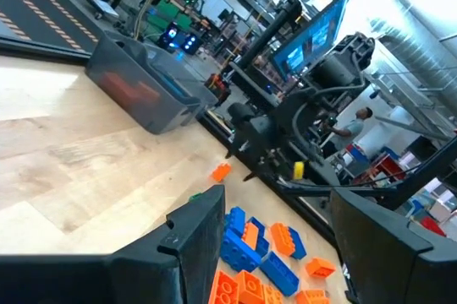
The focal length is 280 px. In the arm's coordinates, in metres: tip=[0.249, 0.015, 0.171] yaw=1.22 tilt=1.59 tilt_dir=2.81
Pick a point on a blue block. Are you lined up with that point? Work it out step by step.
Blue block: at (239, 256)
Spot straight below the gripper: below the picture
Offset right in the picture ≈ 0.111 m
Offset up in the picture ≈ 0.209 m
Picture right, in the arm's axes = (cos(yaw), sin(yaw)) = (cos(1.22), sin(1.22)) = (0.344, 0.939)
Picture up, in the arm's axes = (-sin(yaw), cos(yaw)) = (-0.939, 0.344)
Move = offset right × picture right + offset up × picture up = 0.111 × (0.344, 0.939) + 0.209 × (-0.939, 0.344) = (-0.158, 0.176) m
New position = tip + move = (0.249, 0.015) + (-0.158, 0.176) = (0.091, 0.191) m
Length of the move = √((-0.158)² + 0.176²) = 0.237 m
Lined up (within 0.02 m)? 0.237 ≥ 0.02, so no
